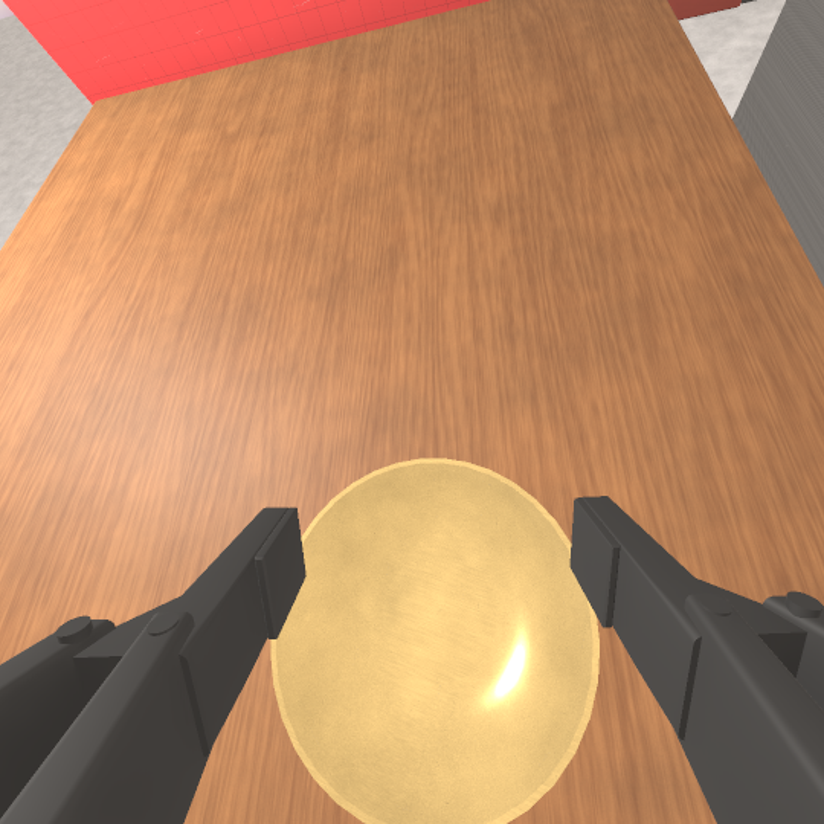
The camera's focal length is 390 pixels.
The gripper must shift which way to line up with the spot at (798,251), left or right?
Right, as far as I can tell.
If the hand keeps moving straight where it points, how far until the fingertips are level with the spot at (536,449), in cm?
Around 16.0 cm to go.
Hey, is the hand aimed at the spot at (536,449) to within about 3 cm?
no
